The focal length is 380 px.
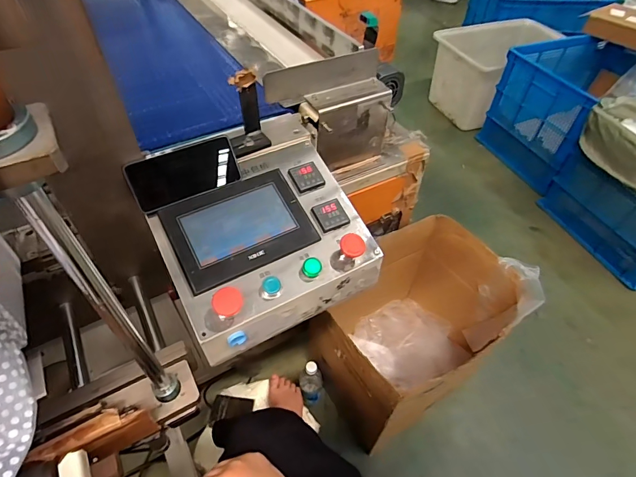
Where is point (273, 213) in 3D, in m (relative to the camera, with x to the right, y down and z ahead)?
(-0.071, -0.039, 0.607)

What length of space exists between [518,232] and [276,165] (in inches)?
64.86

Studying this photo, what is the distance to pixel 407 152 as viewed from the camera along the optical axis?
2.999 ft

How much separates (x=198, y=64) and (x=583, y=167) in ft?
5.42

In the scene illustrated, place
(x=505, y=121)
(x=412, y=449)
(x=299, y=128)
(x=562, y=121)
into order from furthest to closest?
1. (x=505, y=121)
2. (x=562, y=121)
3. (x=412, y=449)
4. (x=299, y=128)

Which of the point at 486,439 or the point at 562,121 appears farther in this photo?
the point at 562,121

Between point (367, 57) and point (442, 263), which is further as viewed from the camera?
point (442, 263)

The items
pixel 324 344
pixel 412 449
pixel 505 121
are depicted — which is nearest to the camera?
pixel 324 344

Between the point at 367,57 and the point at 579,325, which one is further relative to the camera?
the point at 579,325

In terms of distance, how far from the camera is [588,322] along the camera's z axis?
150.6 cm

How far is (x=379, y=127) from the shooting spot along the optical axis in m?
0.84

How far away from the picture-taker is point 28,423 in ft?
1.22

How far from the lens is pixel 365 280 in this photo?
0.64 meters

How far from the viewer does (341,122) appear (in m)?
0.76

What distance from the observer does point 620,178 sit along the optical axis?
4.969ft

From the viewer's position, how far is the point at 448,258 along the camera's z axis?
118.6 cm

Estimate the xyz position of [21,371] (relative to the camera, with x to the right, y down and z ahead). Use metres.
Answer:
(-0.307, 0.138, 0.396)

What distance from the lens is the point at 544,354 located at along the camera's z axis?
4.646 ft

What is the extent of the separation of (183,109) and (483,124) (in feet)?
6.37

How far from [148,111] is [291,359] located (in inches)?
34.69

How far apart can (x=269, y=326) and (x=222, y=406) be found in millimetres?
541

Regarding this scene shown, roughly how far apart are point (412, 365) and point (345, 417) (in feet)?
0.89

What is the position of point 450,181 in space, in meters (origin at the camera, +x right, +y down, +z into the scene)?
(0.758, -0.325, 2.197)
